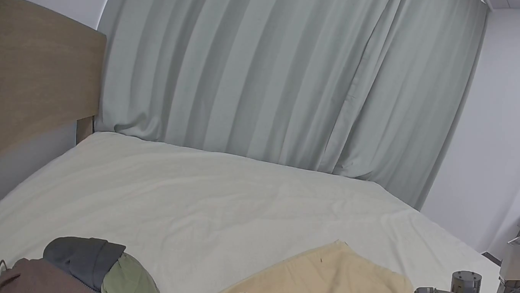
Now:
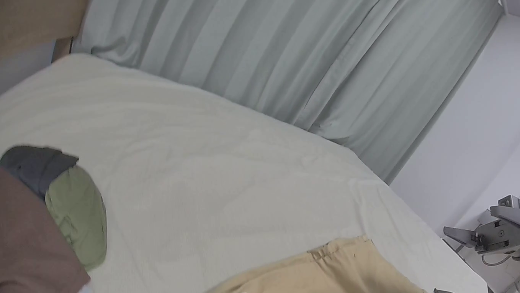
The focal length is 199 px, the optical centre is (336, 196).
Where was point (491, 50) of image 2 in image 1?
[488, 50]
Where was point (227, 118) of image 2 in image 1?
[254, 178]
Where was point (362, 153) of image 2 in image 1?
[388, 184]
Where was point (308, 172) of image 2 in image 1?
[340, 219]
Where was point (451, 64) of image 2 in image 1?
[454, 76]
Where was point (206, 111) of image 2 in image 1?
[234, 175]
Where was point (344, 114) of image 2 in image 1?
[363, 151]
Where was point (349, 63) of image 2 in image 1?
[358, 102]
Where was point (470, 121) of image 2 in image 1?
[487, 127]
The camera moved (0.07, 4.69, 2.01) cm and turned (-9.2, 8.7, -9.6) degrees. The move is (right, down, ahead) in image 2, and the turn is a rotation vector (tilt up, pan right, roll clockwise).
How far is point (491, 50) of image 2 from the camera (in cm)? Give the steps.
Match in image 1: (488, 50)
Lens distortion: too large to triangulate
Depth ≈ 153.3 cm
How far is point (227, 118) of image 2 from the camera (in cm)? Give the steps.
Match in image 1: (254, 178)
Lens distortion: too large to triangulate
Depth ≈ 71.2 cm
